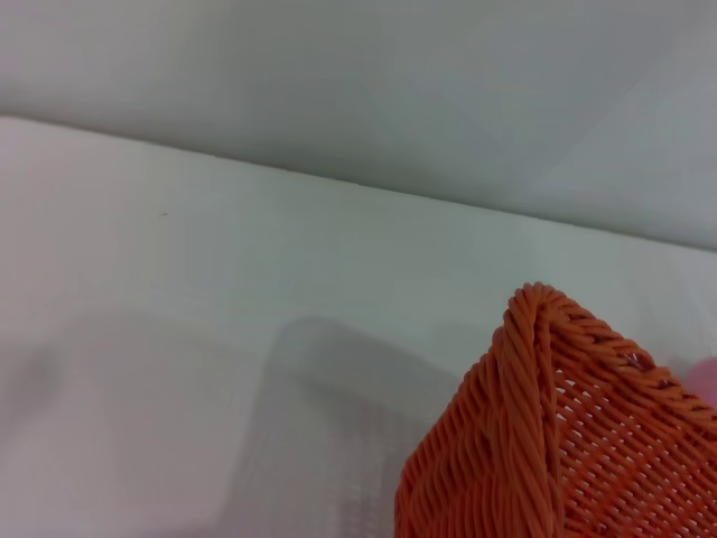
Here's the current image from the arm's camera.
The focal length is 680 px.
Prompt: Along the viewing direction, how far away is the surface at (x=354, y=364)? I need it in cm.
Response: 35.2 cm

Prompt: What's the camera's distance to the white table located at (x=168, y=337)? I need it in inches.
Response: 12.5 in

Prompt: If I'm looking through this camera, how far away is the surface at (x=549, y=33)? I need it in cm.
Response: 35.9 cm

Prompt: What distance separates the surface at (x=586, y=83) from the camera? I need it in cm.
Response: 39.7 cm

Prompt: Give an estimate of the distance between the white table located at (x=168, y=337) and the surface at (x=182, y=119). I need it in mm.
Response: 145 mm

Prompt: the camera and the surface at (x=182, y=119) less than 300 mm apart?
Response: No

